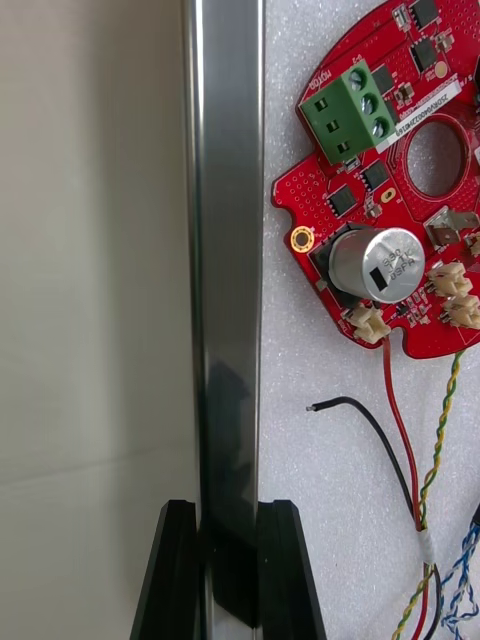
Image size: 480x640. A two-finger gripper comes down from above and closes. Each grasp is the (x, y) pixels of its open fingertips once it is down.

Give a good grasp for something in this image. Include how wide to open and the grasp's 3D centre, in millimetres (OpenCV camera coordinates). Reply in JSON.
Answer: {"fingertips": [[345, 324], [388, 190]], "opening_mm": 45, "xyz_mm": [45, -20, 131]}

